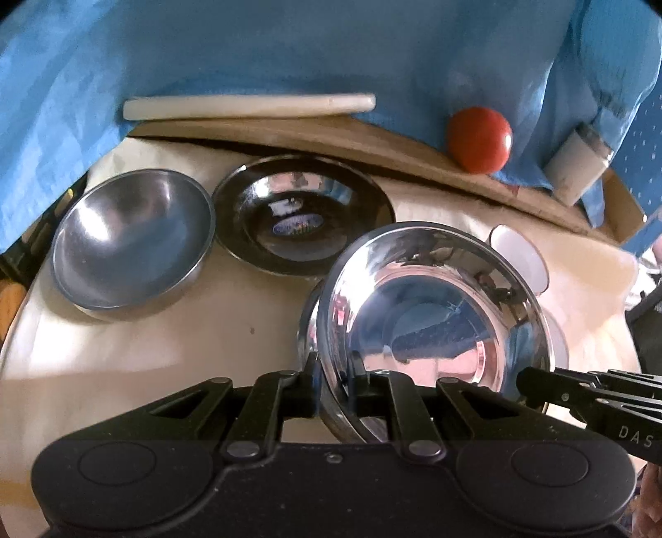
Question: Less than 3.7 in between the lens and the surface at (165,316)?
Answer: No.

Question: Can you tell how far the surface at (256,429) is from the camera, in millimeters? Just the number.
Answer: 66

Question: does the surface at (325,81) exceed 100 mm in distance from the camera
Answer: Yes.

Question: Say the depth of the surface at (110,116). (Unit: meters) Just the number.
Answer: 0.188

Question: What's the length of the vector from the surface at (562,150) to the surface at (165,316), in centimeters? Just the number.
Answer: 51.4

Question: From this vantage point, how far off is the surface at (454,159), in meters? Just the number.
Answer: 0.322

